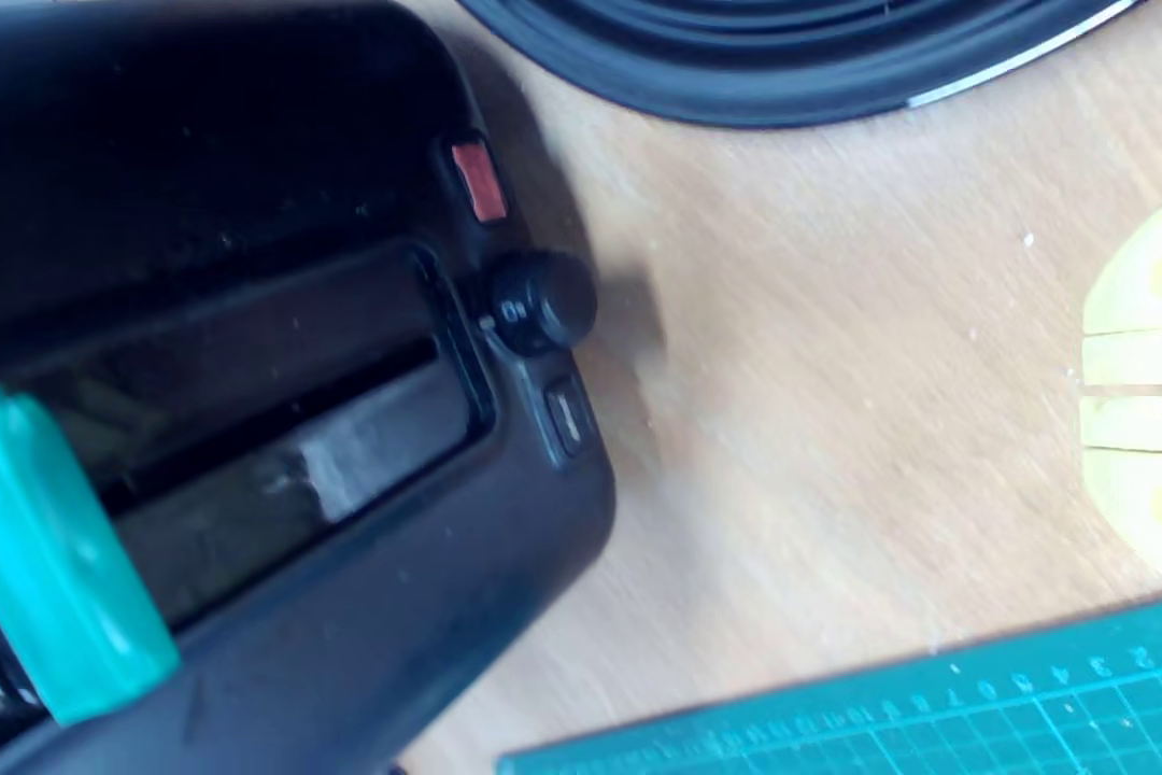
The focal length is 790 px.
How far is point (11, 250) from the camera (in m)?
0.158
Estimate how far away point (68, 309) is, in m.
0.167
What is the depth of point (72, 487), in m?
0.138
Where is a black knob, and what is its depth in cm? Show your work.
Pixel: (540, 278)
Edge pixels: (492, 310), (595, 293)
Size in the image = √((595 − 492)² + (310 − 293)²) = 104 px
True size ≈ 3.8 cm
Depth = focal length × true size / size in the image = 790 × 3.8 / 104 = 28.9 cm
